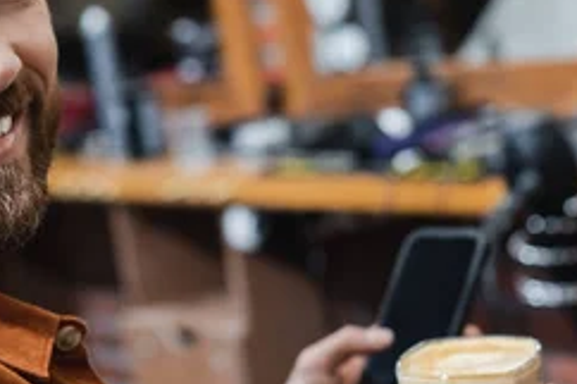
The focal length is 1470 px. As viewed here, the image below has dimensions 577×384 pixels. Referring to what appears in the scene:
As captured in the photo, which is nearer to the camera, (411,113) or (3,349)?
(3,349)

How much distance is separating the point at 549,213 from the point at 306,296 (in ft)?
3.24

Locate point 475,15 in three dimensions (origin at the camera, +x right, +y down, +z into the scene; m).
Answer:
(0.43, -0.41, 3.43)

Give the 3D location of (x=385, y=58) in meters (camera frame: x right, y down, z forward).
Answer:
(0.23, -0.32, 3.54)

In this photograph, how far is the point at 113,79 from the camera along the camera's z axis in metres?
3.68

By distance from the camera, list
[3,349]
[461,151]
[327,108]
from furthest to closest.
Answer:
[327,108]
[461,151]
[3,349]

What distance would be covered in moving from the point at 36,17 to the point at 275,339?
197cm

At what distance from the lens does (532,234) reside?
7.32 feet

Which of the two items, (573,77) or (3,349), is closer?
(3,349)

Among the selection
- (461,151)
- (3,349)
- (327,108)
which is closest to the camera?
(3,349)

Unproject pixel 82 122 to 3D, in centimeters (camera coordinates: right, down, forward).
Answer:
(-56, -19, 397)

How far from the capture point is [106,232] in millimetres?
4138

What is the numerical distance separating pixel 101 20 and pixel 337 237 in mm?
1051

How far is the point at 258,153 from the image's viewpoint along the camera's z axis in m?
3.17

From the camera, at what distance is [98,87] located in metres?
3.70

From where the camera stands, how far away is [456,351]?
1.10 m

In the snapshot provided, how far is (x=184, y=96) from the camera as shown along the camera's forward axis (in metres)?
4.03

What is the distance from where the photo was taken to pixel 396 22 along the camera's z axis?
3.57 meters

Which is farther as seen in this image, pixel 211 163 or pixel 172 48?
pixel 172 48

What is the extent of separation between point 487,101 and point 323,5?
62cm

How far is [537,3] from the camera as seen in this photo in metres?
3.26

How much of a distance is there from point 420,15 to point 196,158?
2.14 ft

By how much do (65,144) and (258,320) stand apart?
1.11 metres
